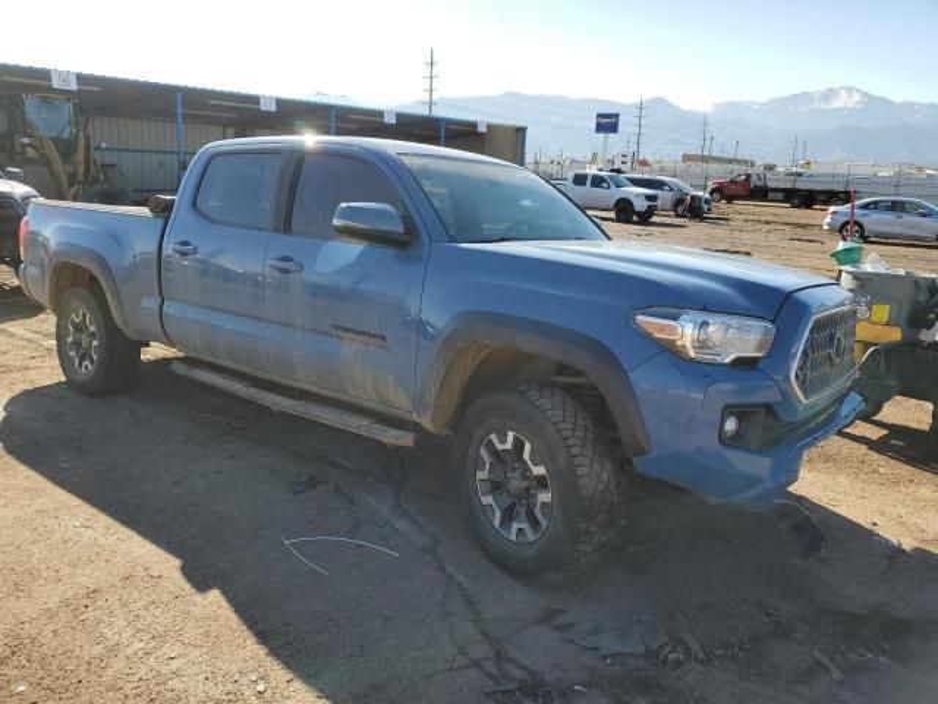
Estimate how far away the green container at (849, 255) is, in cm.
591.8
